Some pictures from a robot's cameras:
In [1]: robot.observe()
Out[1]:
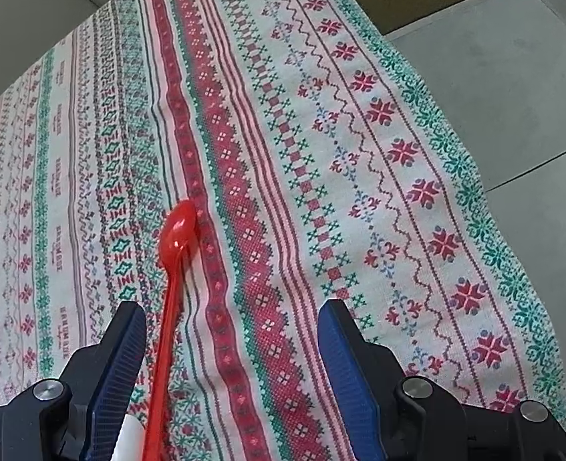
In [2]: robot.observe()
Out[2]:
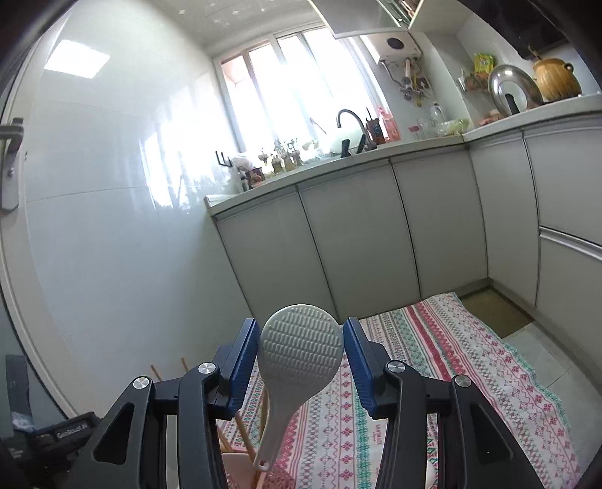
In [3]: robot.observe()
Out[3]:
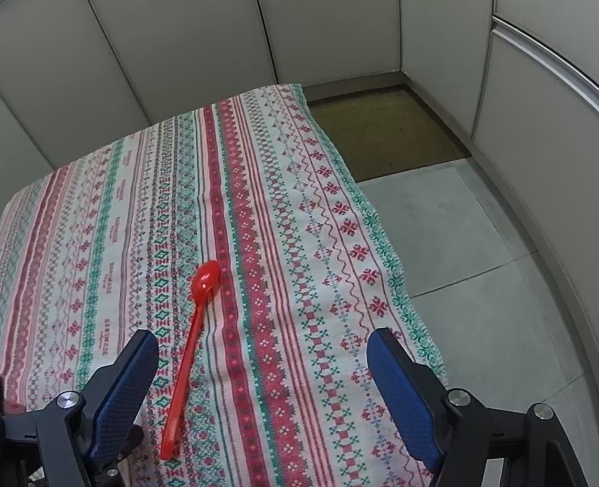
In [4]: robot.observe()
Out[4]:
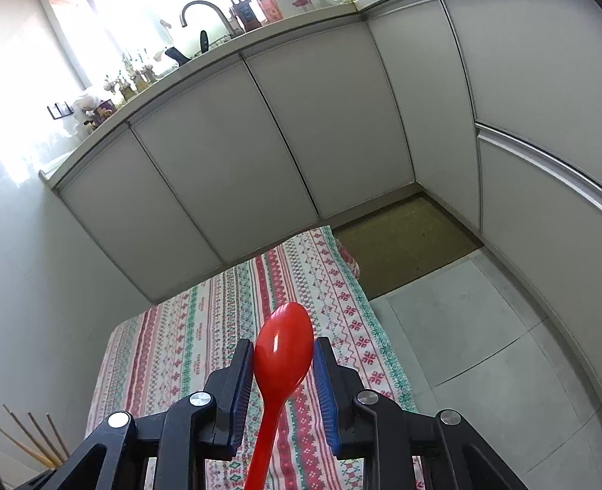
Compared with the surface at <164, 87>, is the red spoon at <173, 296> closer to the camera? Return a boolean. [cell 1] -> True
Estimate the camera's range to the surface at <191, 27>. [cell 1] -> ~318 mm.
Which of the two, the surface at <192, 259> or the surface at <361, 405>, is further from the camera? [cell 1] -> The surface at <192, 259>.
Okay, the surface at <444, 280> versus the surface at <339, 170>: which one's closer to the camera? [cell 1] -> The surface at <444, 280>.
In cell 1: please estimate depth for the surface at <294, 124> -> ~251 mm.
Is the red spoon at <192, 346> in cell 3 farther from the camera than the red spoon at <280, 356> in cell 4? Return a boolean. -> True
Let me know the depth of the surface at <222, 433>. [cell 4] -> ~63 mm.
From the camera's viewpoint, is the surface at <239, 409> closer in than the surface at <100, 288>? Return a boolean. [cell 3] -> True
